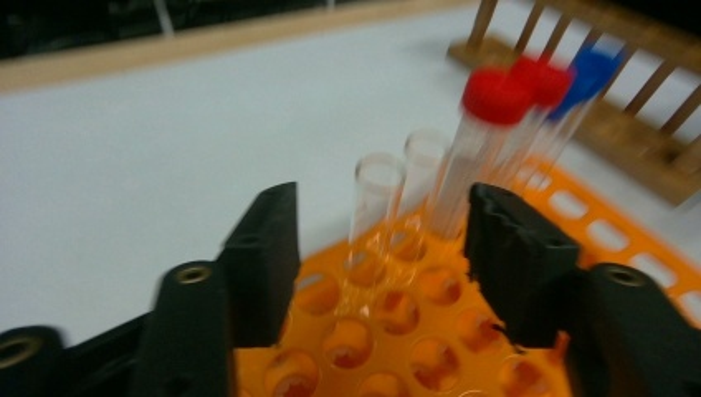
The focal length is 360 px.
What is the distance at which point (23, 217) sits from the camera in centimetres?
21.1

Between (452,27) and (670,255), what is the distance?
1.167 ft

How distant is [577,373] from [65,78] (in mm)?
438

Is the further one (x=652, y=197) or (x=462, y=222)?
(x=652, y=197)

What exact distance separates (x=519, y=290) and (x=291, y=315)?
0.085 meters

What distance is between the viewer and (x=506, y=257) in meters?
0.081

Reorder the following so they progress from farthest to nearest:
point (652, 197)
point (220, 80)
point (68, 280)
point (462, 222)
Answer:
point (220, 80), point (652, 197), point (68, 280), point (462, 222)

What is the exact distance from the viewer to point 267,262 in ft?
0.240

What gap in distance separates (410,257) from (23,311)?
19.1cm

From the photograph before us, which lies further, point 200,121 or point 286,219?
point 200,121

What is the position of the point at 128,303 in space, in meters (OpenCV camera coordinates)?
(-0.113, 0.054, 0.182)

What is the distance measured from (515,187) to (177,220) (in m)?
0.194

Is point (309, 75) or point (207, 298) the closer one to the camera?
point (207, 298)

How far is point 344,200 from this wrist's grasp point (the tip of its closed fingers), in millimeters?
126

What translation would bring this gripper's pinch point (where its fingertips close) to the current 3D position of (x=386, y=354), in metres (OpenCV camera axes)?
(0.002, 0.049, 0.015)

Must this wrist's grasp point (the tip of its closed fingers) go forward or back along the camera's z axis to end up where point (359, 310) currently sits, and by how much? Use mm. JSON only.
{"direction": "forward", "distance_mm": 25}

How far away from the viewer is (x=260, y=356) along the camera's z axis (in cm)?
12.3

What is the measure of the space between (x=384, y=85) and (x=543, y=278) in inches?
11.35

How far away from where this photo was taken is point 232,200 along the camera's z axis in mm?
231

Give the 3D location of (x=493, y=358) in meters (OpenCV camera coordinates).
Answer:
(0.052, 0.058, 0.129)

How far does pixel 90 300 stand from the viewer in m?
0.182

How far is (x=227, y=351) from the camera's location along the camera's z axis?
5.2 centimetres

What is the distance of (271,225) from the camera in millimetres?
79

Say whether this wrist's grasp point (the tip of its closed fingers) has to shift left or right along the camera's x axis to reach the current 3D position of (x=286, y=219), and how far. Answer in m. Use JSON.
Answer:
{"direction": "left", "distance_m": 0.026}

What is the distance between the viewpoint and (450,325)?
0.136 m

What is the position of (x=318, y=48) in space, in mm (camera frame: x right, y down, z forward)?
(-32, -155, 370)

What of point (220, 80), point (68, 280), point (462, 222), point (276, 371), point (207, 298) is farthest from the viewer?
point (220, 80)
